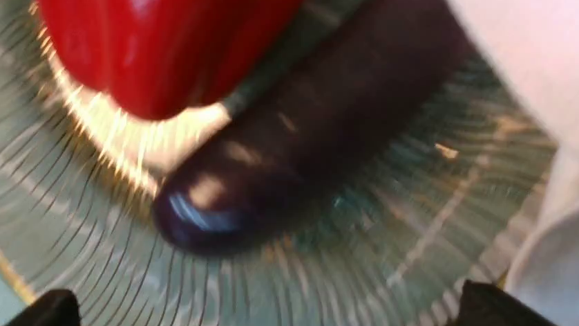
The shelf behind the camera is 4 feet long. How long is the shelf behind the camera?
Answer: 4 feet
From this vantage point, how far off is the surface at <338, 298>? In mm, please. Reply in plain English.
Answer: Maybe 198 mm.
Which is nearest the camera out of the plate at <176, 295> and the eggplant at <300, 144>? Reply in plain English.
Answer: the eggplant
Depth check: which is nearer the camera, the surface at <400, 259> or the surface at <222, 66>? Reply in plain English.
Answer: The surface at <222, 66> is in front.
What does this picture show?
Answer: It shows a close-up of a dark purple eggplant and a shiny red pepper on a clear, ridged glass dish, with part of a white object at the right.
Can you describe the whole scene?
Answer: A dark purple eggplant lies diagonally across a ridged glass dish, with a glossy red pepper at the upper left. A smooth white object, partly out of frame, is on the right side. Two dark gripper tips show at the bottom corners, and the image is rather blurry.
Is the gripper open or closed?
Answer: The gripper is open.
